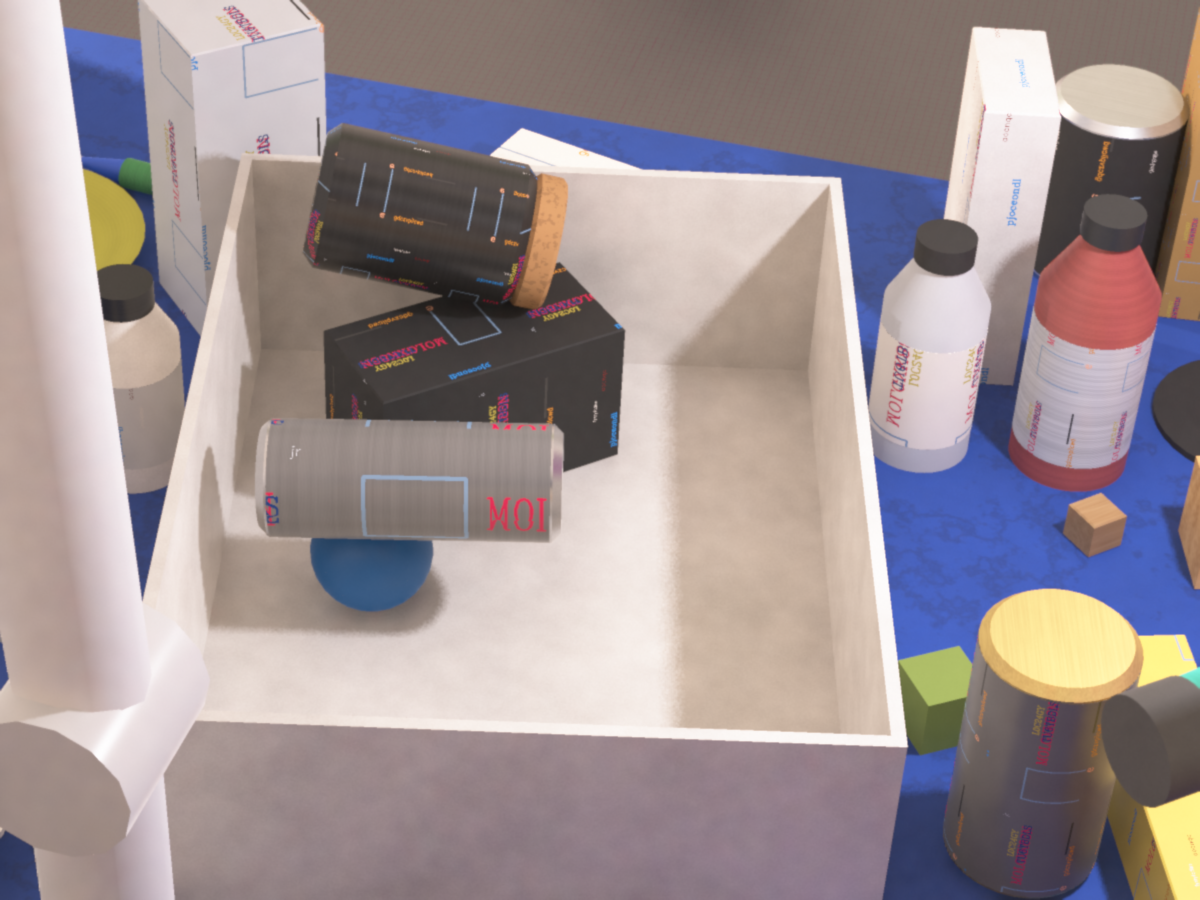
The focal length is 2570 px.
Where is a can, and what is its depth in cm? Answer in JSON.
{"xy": [409, 480], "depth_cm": 112.0}
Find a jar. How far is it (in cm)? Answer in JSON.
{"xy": [435, 218], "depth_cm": 120.3}
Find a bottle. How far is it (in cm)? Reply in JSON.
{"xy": [1087, 352], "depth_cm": 124.2}
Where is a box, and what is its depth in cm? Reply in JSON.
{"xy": [220, 114], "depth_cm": 127.7}
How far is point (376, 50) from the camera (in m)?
2.914
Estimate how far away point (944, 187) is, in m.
1.512
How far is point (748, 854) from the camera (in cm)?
101.8
